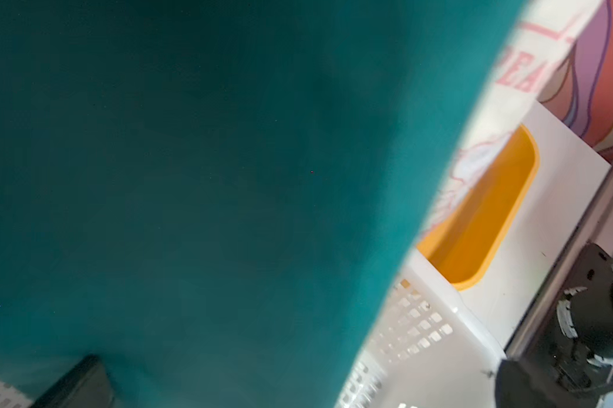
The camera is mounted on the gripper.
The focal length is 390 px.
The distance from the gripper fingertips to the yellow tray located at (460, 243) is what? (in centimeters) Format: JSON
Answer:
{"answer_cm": 37.5}
